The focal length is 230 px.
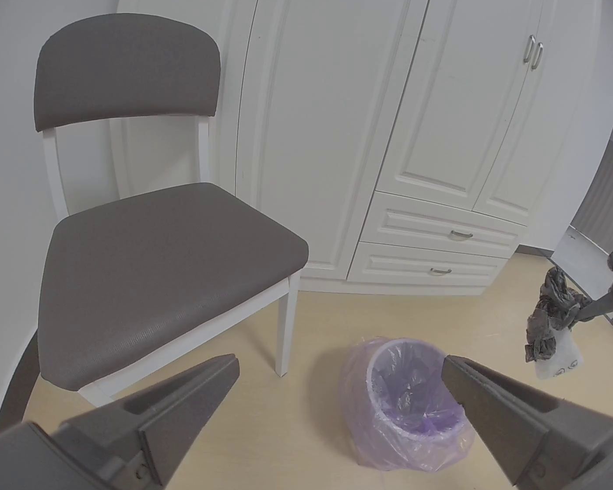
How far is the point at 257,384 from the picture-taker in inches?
22.01

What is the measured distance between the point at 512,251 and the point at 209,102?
1290 millimetres

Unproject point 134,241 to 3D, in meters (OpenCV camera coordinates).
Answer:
(-0.262, -0.006, 0.307)

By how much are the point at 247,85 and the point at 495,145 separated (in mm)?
764

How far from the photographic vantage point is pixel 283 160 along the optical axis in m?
0.595

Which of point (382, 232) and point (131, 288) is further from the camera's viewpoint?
point (382, 232)

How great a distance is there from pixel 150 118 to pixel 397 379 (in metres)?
0.873

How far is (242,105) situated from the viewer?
0.508m

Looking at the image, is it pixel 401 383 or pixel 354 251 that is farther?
pixel 354 251

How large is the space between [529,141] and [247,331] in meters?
1.177

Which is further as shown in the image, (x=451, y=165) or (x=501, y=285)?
(x=501, y=285)

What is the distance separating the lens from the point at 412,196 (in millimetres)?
656

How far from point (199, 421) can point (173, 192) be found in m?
0.497

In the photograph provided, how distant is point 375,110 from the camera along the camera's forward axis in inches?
20.37

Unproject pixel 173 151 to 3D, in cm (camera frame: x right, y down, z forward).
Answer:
(-36.6, -25.1, 55.6)

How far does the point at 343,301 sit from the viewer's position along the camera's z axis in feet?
2.850

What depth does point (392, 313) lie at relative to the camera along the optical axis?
33.00 inches

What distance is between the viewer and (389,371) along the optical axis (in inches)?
16.16

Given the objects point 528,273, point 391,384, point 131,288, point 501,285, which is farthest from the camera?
point 528,273

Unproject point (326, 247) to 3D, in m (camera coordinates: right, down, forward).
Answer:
(0.066, 0.010, 0.762)

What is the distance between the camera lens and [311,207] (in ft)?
2.221

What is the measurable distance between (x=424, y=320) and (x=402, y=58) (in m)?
0.906

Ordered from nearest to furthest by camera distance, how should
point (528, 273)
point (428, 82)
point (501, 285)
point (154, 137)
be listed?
point (428, 82) → point (154, 137) → point (501, 285) → point (528, 273)
